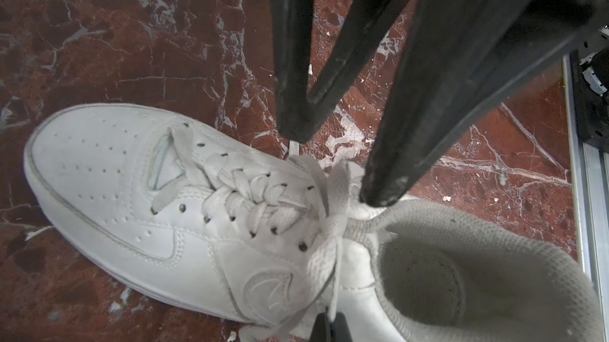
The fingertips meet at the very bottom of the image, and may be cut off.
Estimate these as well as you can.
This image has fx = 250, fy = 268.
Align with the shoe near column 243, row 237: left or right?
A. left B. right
A.

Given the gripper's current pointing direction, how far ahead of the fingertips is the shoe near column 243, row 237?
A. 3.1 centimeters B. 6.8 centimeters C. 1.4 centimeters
A.

